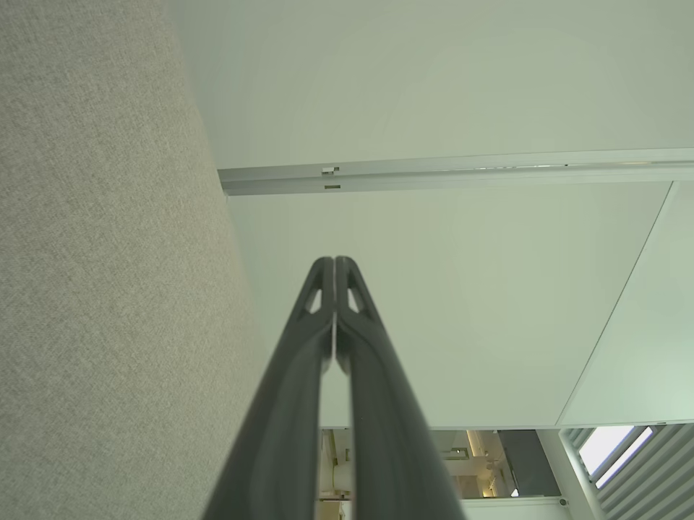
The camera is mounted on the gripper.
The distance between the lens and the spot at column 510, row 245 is 0.781 meters.
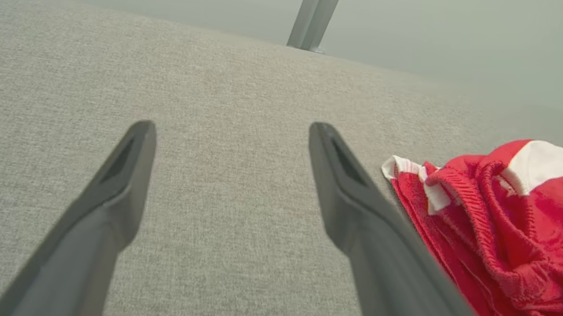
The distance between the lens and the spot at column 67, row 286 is 0.061 meters.
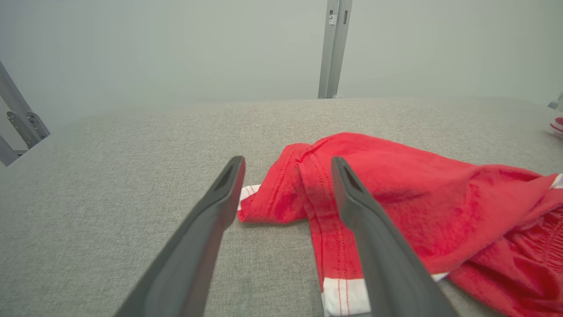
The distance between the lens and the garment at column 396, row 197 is 0.150 meters.
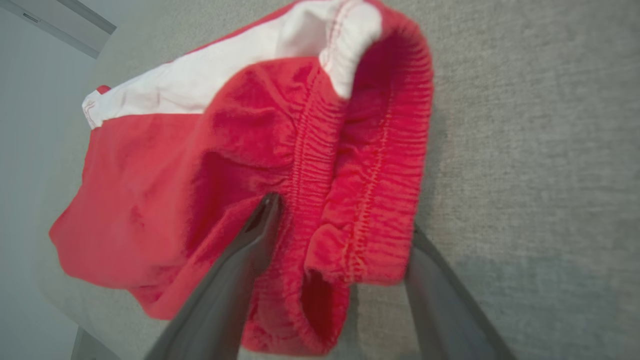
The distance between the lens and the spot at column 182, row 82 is 0.159 meters.
